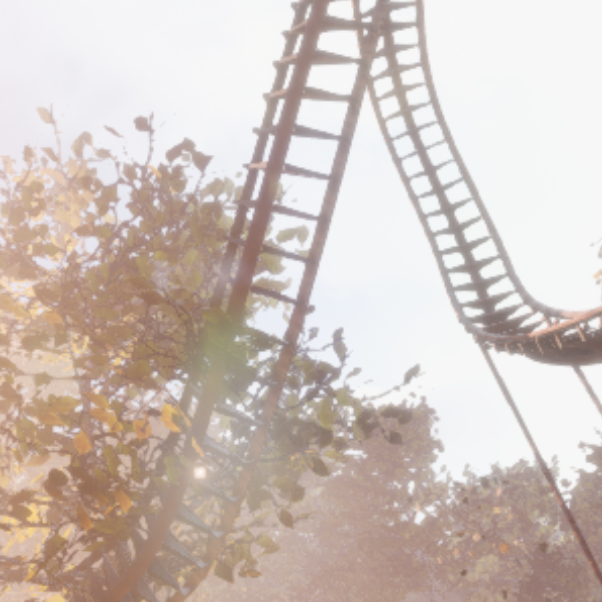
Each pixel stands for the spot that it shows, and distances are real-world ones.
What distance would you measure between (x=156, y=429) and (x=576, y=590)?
133 feet

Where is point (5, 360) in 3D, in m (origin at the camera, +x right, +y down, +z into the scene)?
(-6.65, 1.28, 13.95)

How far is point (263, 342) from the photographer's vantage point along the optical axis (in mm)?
13052

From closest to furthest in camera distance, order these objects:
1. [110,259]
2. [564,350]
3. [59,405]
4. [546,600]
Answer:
[59,405]
[564,350]
[110,259]
[546,600]

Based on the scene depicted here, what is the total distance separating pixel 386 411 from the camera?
21.6 m

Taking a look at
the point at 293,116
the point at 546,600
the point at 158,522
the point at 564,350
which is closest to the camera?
the point at 293,116

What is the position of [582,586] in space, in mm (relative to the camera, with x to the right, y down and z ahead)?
(19828, 20151, 52370)

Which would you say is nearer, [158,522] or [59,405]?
[59,405]

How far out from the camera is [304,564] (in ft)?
257

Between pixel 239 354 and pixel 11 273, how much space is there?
12.7 metres

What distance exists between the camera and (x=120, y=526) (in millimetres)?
14441

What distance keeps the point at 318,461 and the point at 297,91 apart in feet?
30.8

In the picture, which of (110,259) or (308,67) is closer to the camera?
(308,67)

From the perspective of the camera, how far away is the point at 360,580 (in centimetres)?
6911

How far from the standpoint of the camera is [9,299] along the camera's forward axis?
13404 mm

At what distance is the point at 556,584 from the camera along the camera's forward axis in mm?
51886

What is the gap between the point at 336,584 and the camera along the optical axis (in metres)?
79.2

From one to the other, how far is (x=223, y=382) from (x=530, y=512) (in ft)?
230

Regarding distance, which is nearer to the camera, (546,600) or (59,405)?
(59,405)

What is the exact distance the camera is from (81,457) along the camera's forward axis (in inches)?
532

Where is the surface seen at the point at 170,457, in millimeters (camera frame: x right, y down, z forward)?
(-2834, 3204, 13834)

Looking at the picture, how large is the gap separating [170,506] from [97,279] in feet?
17.6

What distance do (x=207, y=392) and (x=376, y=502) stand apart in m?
60.9
